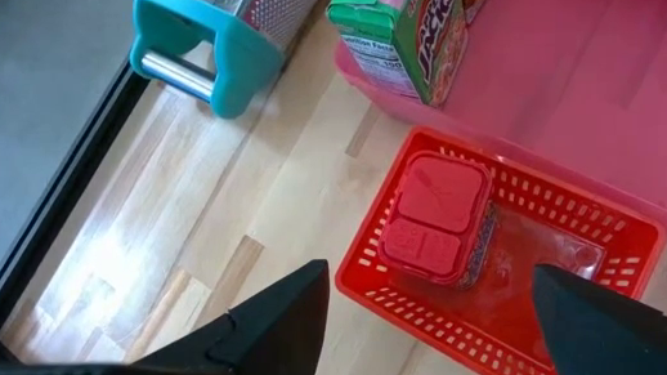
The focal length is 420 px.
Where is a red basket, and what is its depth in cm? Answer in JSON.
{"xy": [583, 249], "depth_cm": 26.9}
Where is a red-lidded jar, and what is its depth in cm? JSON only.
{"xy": [432, 218], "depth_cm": 21.5}
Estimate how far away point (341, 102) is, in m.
0.34
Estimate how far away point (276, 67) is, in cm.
35.2
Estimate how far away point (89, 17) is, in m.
1.48
